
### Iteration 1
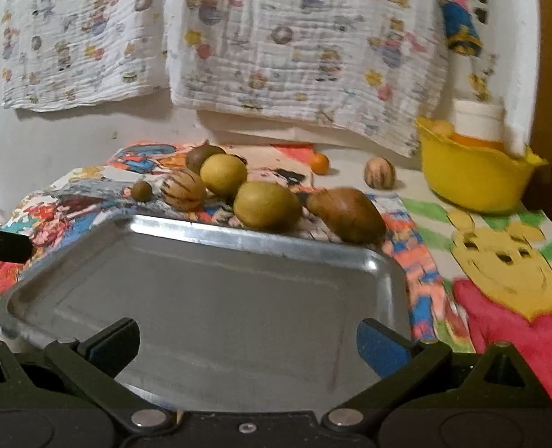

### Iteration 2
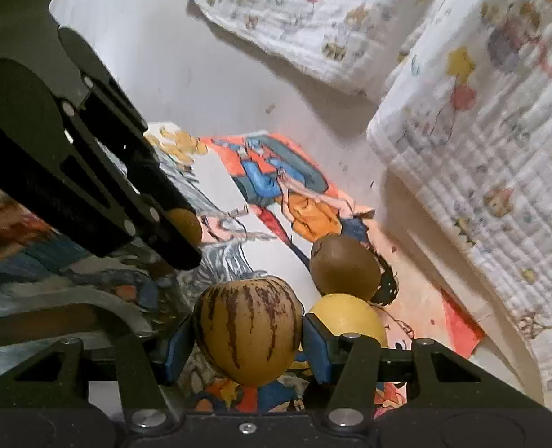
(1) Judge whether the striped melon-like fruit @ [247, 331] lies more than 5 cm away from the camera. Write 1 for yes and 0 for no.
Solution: 1
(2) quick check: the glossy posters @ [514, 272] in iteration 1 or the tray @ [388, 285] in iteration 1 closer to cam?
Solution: the tray
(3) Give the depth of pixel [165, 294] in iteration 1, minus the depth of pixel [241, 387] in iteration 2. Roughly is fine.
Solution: 8 cm
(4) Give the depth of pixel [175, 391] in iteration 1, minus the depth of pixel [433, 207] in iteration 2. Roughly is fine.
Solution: -13 cm
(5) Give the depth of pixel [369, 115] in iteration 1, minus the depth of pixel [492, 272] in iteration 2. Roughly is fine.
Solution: 24 cm
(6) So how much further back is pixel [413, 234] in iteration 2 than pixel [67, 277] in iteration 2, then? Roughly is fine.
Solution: about 18 cm
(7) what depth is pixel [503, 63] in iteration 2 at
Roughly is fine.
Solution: about 23 cm
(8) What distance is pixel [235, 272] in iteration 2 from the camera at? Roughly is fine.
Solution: about 24 cm
